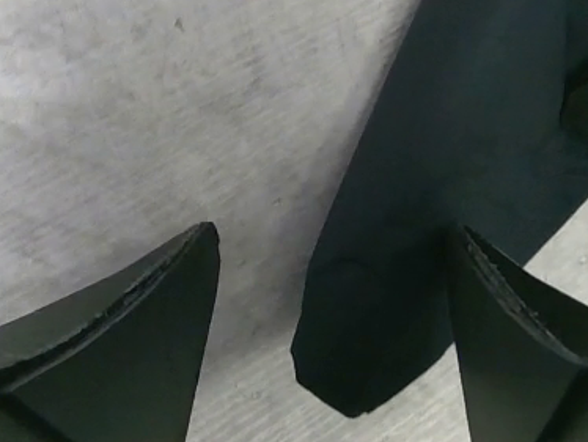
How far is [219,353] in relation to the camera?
0.167m

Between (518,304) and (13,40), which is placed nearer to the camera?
(518,304)

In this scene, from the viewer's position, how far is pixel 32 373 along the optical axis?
0.070 meters

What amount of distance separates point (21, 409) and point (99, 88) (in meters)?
0.089

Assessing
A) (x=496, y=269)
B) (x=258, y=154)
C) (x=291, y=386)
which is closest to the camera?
(x=496, y=269)

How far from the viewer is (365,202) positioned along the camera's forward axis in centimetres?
15.7

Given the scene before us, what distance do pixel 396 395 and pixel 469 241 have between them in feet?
0.205

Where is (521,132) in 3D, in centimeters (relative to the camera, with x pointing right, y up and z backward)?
(6.2, 2.4, -16.2)

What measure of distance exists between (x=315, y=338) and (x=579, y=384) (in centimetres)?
9.9

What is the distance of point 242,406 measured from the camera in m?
0.174

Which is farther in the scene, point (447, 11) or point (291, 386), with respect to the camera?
point (291, 386)

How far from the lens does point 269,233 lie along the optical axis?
0.533 ft

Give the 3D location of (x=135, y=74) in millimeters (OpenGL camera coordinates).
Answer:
(-35, 33, -141)

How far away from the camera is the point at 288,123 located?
0.510 ft

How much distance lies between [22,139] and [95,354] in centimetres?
7.2

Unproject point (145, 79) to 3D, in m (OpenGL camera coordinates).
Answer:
(-0.033, 0.032, -0.142)

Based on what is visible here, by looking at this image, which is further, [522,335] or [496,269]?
[496,269]

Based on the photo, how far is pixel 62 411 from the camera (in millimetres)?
75

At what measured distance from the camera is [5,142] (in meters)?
0.137

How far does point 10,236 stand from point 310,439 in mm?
99

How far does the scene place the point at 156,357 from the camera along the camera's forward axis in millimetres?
108

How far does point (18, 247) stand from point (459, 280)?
0.319 feet

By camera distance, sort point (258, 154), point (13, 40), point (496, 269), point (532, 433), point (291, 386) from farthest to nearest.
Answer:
point (291, 386) → point (258, 154) → point (13, 40) → point (496, 269) → point (532, 433)
